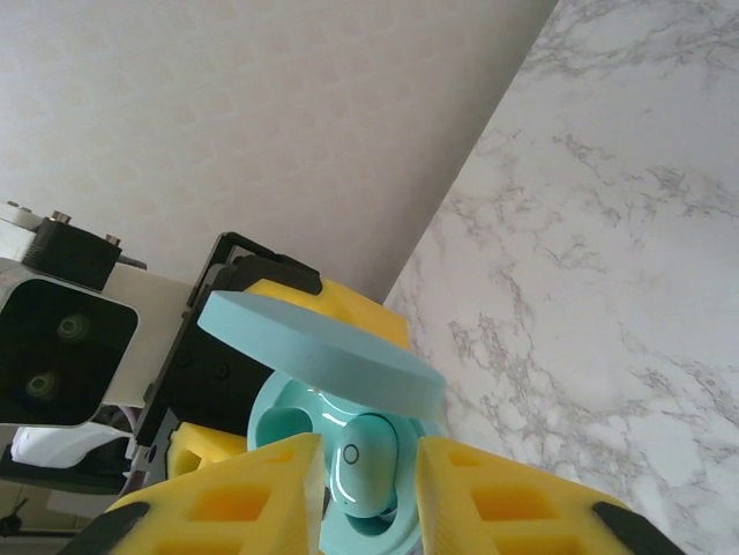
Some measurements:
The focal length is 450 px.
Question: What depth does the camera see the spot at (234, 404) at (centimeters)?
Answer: Roughly 17.1 centimeters.

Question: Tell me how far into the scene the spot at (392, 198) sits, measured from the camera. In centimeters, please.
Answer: Roughly 73.5 centimeters.

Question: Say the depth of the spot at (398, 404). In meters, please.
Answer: Roughly 0.077 meters.

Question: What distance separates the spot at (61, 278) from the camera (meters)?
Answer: Roughly 0.138 meters.

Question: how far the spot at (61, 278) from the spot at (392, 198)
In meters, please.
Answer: Roughly 0.624 meters.

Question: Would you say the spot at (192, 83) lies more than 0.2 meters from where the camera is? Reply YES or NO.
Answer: YES.

